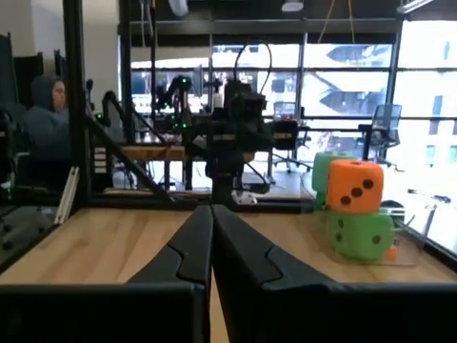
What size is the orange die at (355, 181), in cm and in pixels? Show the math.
Actual size ≈ 8.9 cm
Edges: (353, 213), (357, 161)
Size in the image = √((357 - 353)² + (213 - 161)²) = 52 px
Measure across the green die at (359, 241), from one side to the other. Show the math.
Actual size ≈ 8.1 cm
Edges: (358, 260), (361, 214)
Size in the image = √((361 - 358)² + (260 - 214)²) = 46 px
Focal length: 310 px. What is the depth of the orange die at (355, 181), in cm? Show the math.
Distance = focal length × actual size / size in the image = 310 × 8.9 / 52 = 53.1 cm
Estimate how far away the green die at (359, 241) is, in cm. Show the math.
Distance = focal length × actual size / size in the image = 310 × 8.1 / 46 = 54.6 cm
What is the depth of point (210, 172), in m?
0.758
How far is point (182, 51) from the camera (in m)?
4.569
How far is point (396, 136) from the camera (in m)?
4.444
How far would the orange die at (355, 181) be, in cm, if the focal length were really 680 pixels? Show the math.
Distance = focal length × actual size / size in the image = 680 × 8.9 / 52 = 116.4 cm
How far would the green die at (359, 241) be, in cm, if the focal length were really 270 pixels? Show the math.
Distance = focal length × actual size / size in the image = 270 × 8.1 / 46 = 47.5 cm
